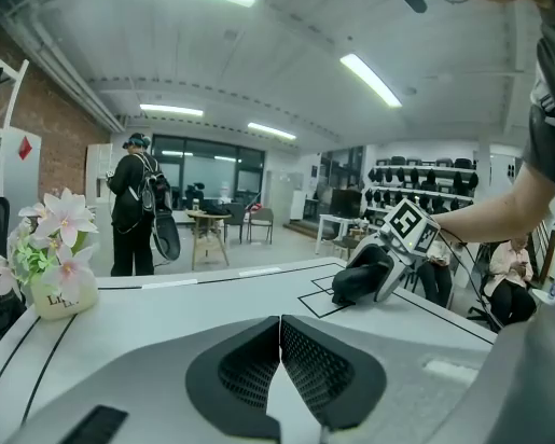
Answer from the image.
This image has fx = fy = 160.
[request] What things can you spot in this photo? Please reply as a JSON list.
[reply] ["flowers in a pot", "white table", "gripper with black ridged fingers", "hand-held device with a black-and-white square marker", "person's arm", "person wearing a backpack", "seated people", "chairs", "shelves", "ceiling lights", "brick wall"]
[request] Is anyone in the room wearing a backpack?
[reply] Yes, someone is.
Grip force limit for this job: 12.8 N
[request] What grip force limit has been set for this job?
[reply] 12.8 N
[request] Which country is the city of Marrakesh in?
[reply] Marrakesh is in Morocco.
[request] Could you estimate how far point (398, 100) is from the camera? Tell me briefly.
[reply] 62.1 inches from the camera.
[request] If you measured from the camera, how much farther would point (226, 158) be than point (193, 192)? Tell me briefly.
[reply] It's 52.2 inches deeper.
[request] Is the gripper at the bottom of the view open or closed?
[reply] The gripper is closed, with its two black fingertips meeting.
